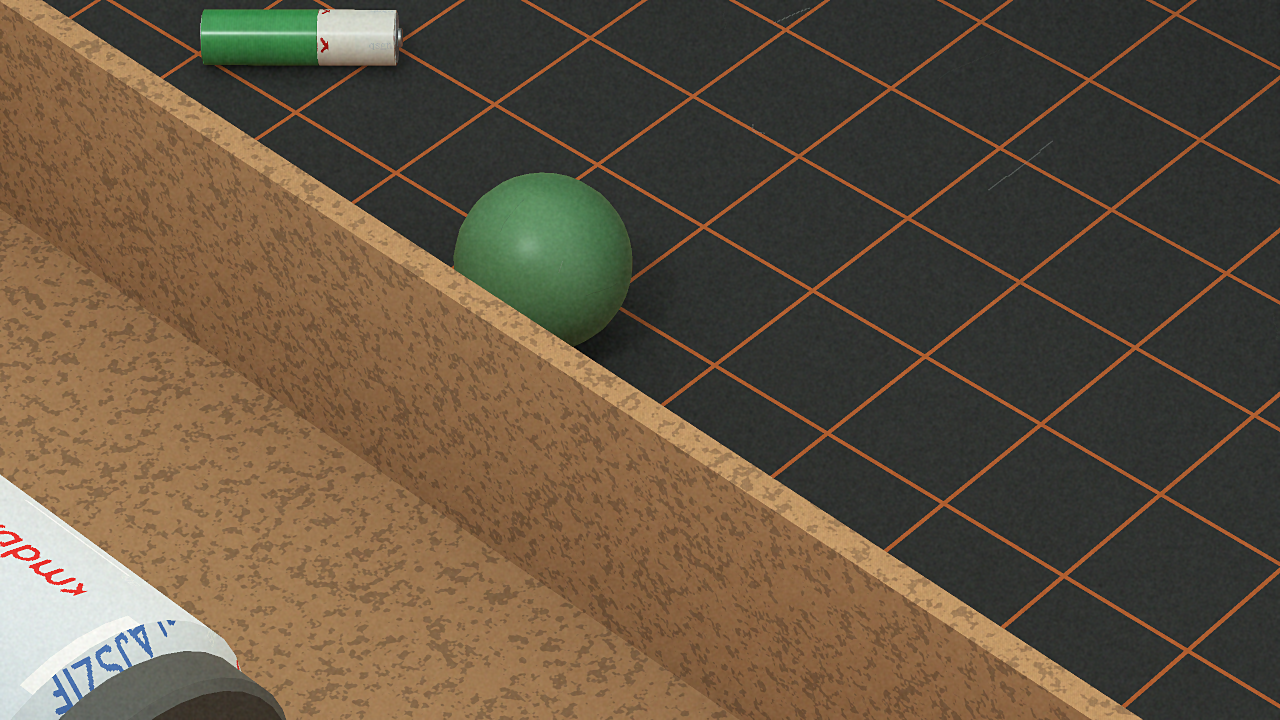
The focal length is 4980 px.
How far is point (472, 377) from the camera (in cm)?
111.5
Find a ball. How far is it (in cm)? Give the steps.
Position in the image: (549, 253)
Edge pixels: (479, 200), (625, 295)
Size in pixels = √((625 − 479)² + (295 − 200)²) = 174 px
True size ≈ 4.2 cm
Depth = focal length × true size ÷ size in pixels = 4980 × 4.2 ÷ 174 = 120.2 cm
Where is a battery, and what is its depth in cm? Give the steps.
Position in the image: (300, 37)
Edge pixels: (200, 36), (402, 38)
Size in pixels = √((402 − 200)² + (38 − 36)²) = 202 px
True size ≈ 5.2 cm
Depth = focal length × true size ÷ size in pixels = 4980 × 5.2 ÷ 202 = 128.2 cm
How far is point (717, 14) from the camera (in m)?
1.295
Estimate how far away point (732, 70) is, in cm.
127.8
